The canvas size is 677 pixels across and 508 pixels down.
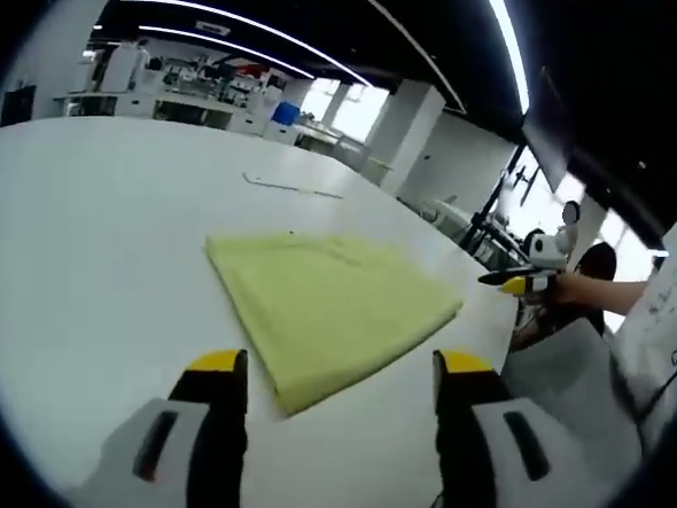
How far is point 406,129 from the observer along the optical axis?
3.974 m

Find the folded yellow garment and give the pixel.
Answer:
(327, 306)

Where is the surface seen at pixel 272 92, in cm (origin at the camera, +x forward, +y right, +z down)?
(208.4, -70.0, -171.2)

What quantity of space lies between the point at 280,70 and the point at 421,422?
8.071 meters

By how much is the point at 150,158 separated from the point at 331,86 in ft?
23.846

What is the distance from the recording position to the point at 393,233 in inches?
23.78

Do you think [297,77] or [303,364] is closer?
[303,364]

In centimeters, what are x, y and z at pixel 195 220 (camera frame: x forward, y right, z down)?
(28.7, -19.4, -4.5)

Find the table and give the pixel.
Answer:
(75, 234)

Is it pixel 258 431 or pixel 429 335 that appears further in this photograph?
pixel 429 335

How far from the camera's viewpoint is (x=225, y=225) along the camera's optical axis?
0.310m

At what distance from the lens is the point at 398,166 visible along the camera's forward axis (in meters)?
4.385

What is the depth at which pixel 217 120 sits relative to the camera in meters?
2.146

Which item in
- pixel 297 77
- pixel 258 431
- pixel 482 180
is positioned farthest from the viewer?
pixel 297 77

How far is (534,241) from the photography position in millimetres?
362

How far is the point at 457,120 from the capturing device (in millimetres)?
4361

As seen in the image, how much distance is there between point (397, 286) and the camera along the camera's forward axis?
1.230 feet

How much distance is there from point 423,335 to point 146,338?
0.308m

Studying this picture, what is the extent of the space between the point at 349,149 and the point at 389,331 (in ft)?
9.343
